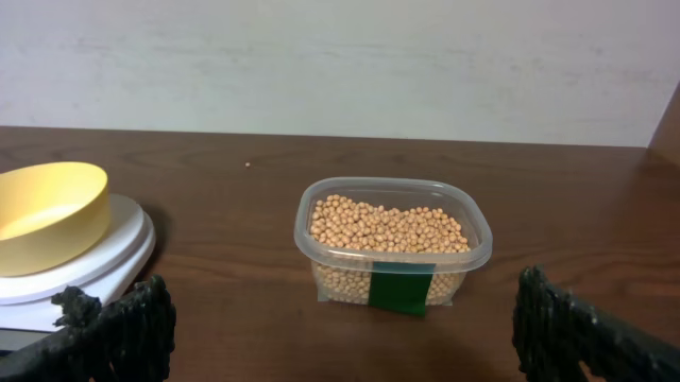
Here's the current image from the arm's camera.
Input: Which way should I slide the picture under the crop box to centre the white scale seen at (x=102, y=271), left or right?
Output: right
Input: The white scale seen at (x=102, y=271) never gets reached by a sideways scan starting at the image centre if the scan goes which way, left or right?
Output: right
